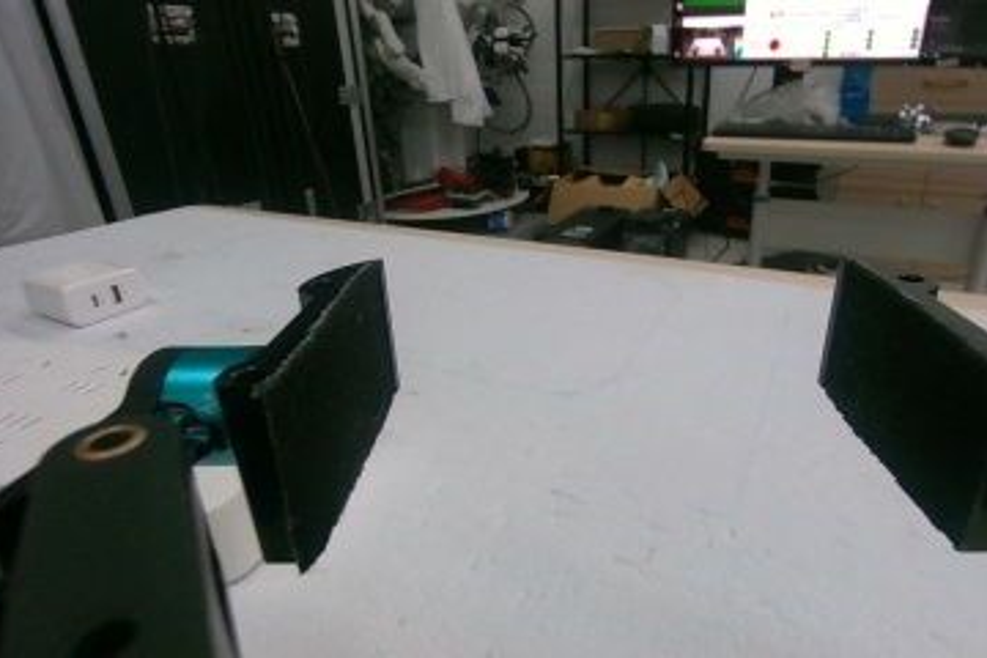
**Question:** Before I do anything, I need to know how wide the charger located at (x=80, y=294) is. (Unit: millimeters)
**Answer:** 41 mm.

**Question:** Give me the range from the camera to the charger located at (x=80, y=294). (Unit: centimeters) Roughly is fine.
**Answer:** 37 cm.

